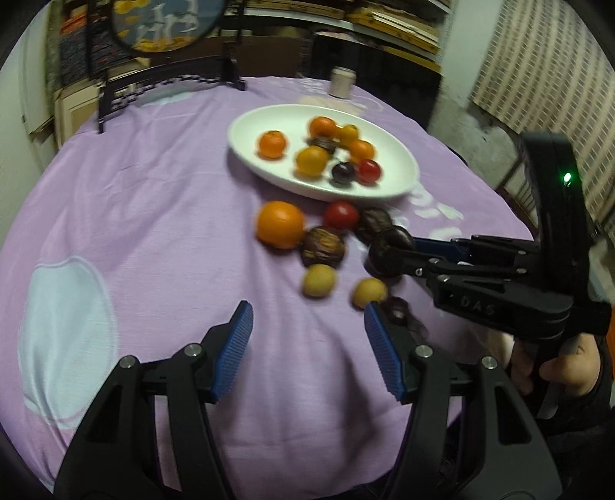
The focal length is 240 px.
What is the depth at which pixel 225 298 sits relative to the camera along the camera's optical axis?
0.519ft

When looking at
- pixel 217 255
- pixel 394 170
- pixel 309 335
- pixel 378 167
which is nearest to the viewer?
pixel 309 335

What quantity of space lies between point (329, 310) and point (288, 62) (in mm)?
1325

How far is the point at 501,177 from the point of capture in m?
1.06

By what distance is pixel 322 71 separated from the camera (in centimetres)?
102.4

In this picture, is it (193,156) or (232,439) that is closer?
(232,439)

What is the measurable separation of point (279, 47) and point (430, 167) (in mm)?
1116

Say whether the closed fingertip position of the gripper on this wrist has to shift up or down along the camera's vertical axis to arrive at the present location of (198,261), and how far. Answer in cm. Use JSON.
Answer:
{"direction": "up", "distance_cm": 2.1}

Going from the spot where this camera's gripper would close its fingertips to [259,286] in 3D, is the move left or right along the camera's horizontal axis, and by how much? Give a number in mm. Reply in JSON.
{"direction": "left", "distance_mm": 35}

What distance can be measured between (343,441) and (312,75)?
4.536ft

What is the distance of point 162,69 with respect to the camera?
36.2cm

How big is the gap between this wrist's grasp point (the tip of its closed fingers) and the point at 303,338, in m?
0.03

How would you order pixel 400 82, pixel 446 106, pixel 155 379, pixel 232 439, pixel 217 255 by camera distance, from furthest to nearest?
pixel 446 106
pixel 400 82
pixel 217 255
pixel 232 439
pixel 155 379

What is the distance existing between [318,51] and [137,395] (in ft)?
4.51

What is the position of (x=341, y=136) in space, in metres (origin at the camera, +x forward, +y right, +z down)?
(0.316, 0.049, -0.157)

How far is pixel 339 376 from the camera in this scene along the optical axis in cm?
13.6

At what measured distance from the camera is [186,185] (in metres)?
0.23

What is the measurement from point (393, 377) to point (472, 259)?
0.481ft

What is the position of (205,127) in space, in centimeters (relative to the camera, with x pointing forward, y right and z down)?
(32.0, -16.4, -18.8)

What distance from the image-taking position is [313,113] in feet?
1.20

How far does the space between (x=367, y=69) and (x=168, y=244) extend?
1412 mm

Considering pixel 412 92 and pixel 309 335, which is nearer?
pixel 309 335

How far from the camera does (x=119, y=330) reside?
4.74 inches

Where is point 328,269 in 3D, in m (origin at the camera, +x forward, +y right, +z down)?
(0.172, 0.015, 0.018)

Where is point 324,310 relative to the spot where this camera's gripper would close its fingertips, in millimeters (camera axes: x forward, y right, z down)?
(38, 13, 13)

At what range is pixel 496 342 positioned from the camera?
0.16 m

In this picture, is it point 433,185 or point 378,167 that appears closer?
point 378,167
